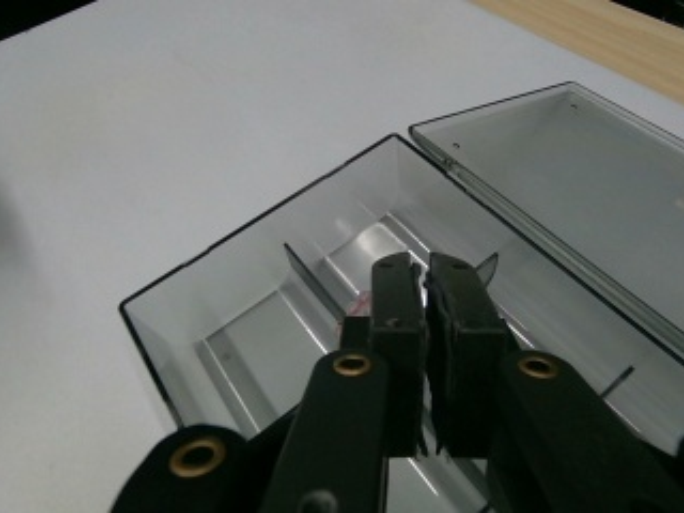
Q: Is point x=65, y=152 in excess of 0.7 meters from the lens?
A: No.
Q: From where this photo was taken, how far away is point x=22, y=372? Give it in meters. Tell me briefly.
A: Point x=22, y=372 appears at a camera distance of 0.210 meters.
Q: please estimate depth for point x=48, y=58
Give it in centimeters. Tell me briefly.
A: Point x=48, y=58 sits 36.4 centimeters from the camera.
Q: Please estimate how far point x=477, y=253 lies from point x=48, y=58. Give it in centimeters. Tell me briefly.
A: Taking depth into account, point x=477, y=253 and point x=48, y=58 are 36.0 centimeters apart.
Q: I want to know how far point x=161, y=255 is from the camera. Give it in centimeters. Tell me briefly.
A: Point x=161, y=255 lies at roughly 23.3 centimeters from the camera.
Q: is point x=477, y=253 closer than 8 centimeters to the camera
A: No.
